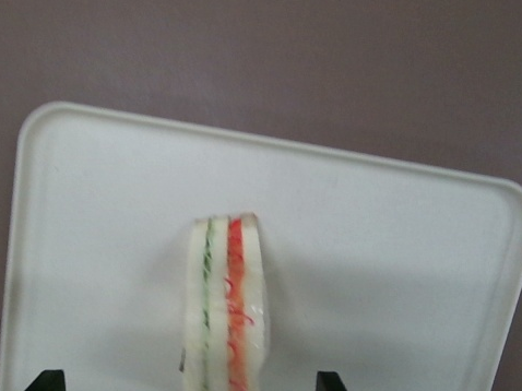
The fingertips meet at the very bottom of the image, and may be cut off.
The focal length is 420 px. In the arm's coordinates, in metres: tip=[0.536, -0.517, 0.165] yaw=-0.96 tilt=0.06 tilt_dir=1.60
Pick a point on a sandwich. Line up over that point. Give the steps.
Sandwich: pixel (225, 323)
Going straight down, the gripper lands at: (215, 300)
Error right in the image ≈ 0.007 m
Error up in the image ≈ -0.012 m
Image right, in the arm's axes = (cos(yaw), sin(yaw)) = (cos(-0.96), sin(-0.96)) = (0.574, -0.819)
Image up, in the arm's axes = (-sin(yaw), cos(yaw)) = (0.819, 0.574)
Move = error right · image right + error up · image up = 0.007 · (0.574, -0.819) + (-0.012) · (0.819, 0.574) = (-0.006, -0.013) m
Target = tip + move = (0.536, -0.517) + (-0.006, -0.013) = (0.530, -0.530) m
Length of the move = √((-0.006)² + (-0.013)²) = 0.014 m
Lined up to begin with (within 0.02 m)? 0.014 < 0.02, so yes
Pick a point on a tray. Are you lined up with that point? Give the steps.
Tray: pixel (388, 247)
Going straight down, the gripper lands at: (215, 300)
Error right in the image ≈ 0.125 m
Error up in the image ≈ 0.026 m
Image right, in the arm's axes = (cos(yaw), sin(yaw)) = (cos(-0.96), sin(-0.96)) = (0.574, -0.819)
Image up, in the arm's axes = (-sin(yaw), cos(yaw)) = (0.819, 0.574)
Move = error right · image right + error up · image up = 0.125 · (0.574, -0.819) + 0.026 · (0.819, 0.574) = (0.093, -0.087) m
Target = tip + move = (0.536, -0.517) + (0.093, -0.087) = (0.629, -0.604) m
Length of the move = √(0.093² + (-0.087)²) = 0.127 m
Lined up (within 0.02 m)? 0.127 ≥ 0.02, so no
